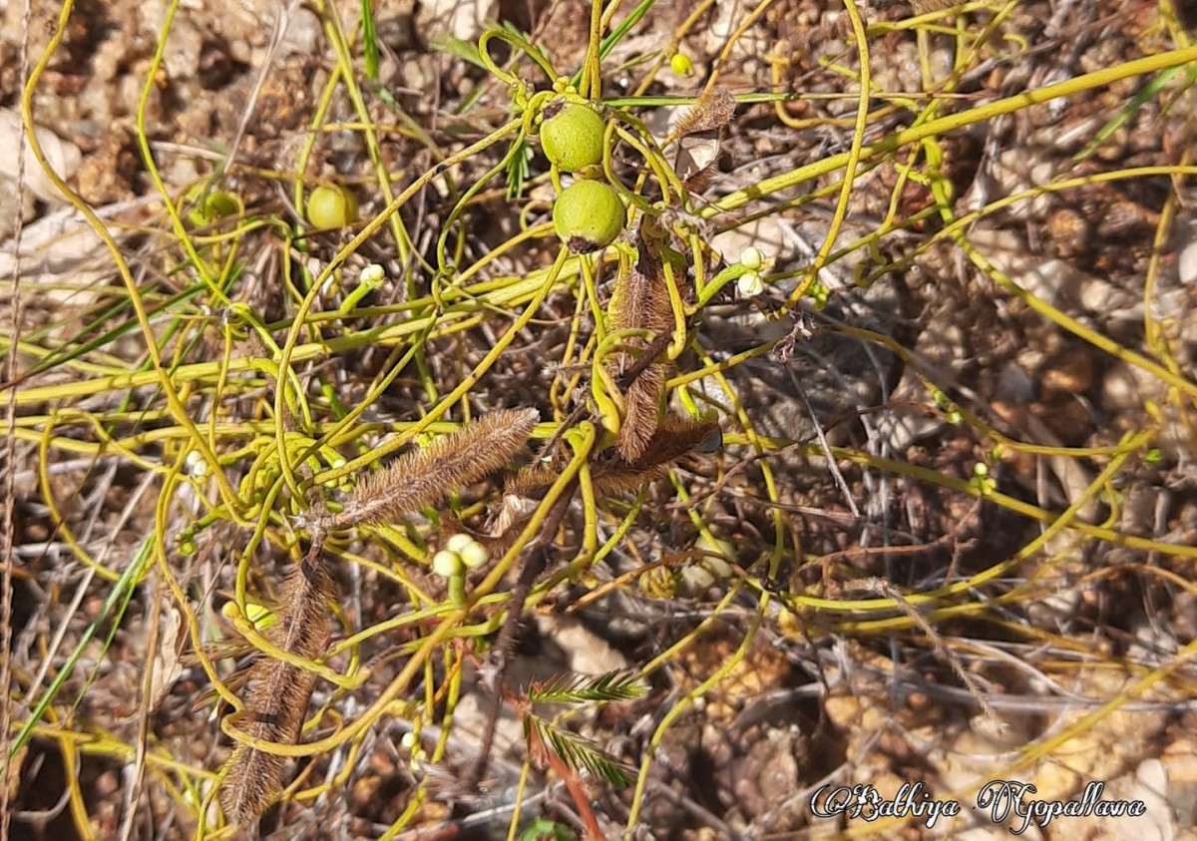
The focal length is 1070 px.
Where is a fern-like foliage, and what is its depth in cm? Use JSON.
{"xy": [588, 687], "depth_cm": 13.4}
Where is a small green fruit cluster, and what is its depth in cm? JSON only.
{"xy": [585, 196], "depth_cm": 10.7}
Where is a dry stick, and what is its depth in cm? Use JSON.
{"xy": [513, 626], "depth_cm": 10.4}
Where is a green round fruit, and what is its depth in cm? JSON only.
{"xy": [588, 215], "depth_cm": 10.6}
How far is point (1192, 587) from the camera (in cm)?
17.5
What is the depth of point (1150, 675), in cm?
17.6
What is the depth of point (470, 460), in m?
0.117
